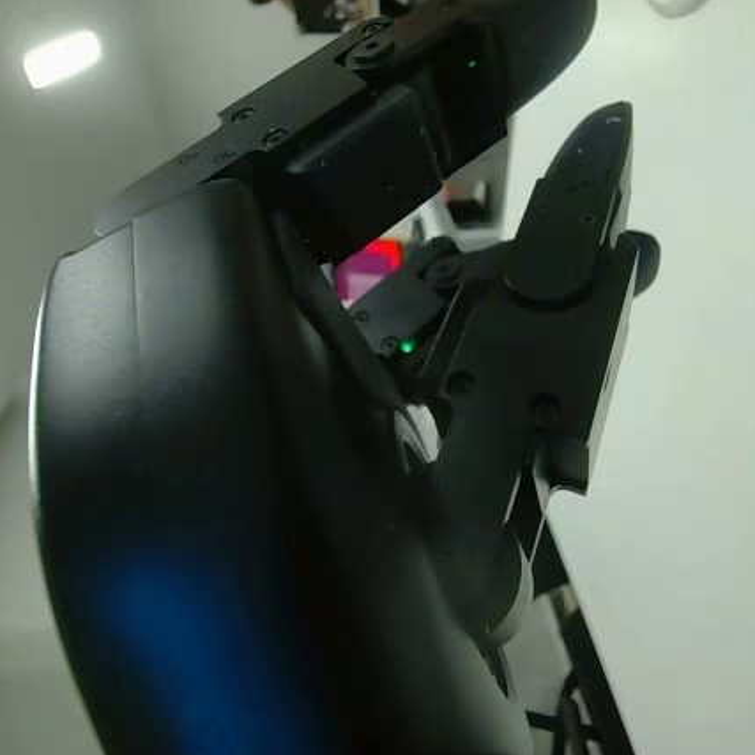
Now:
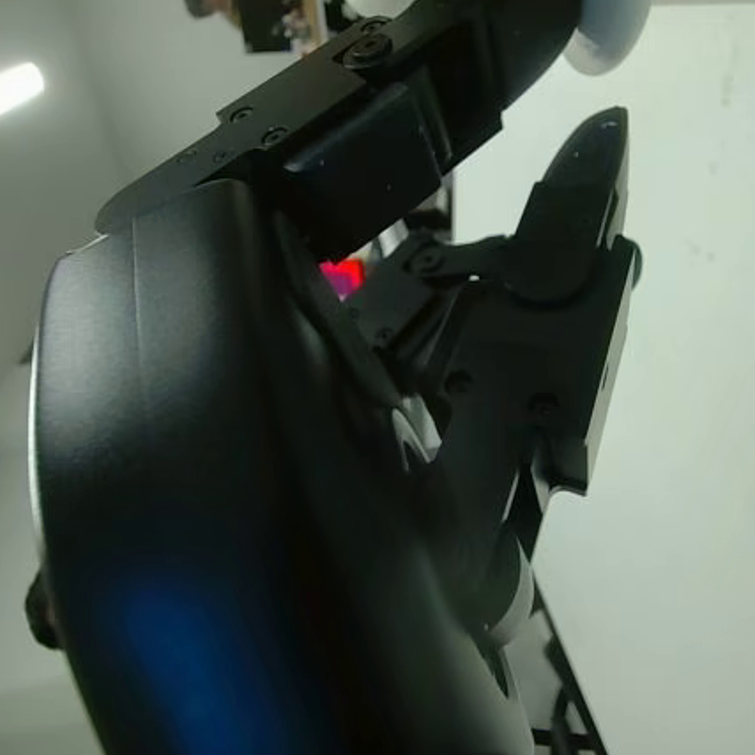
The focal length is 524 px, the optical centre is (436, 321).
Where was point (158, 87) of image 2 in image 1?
[209, 62]
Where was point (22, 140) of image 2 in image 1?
[77, 106]
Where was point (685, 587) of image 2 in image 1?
[722, 551]
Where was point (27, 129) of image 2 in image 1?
[83, 96]
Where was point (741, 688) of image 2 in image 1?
out of view
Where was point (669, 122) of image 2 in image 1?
[746, 96]
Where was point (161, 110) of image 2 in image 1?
[211, 85]
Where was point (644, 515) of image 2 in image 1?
[685, 482]
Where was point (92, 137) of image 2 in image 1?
[144, 107]
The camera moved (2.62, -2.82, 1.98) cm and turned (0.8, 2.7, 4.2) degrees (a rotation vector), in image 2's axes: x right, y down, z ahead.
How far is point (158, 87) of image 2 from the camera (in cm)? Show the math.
Same point in image 1: (209, 62)
Lens distortion: small
Corrected for the turn = (209, 62) rotated by (-0.8, -2.7, -4.2) degrees = (162, 84)
Shift in x = 162 - 158 = 4 px, too small to triangulate
Depth ≈ 397.5 cm
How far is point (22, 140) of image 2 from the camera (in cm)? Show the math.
Same point in image 1: (77, 106)
Lens distortion: small
Corrected for the turn = (77, 106) rotated by (-0.8, -2.7, -4.2) degrees = (26, 136)
Shift in x = 26 - 22 = 4 px, too small to triangulate
Depth ≈ 342.7 cm
